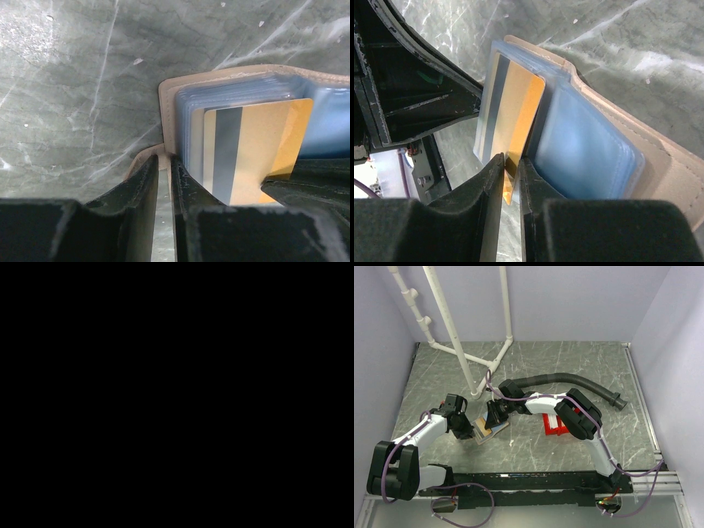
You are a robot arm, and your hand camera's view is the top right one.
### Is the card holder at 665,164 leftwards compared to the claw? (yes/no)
no

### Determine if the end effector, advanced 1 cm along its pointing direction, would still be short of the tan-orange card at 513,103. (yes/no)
yes

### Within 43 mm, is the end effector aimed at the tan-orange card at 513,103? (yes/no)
yes

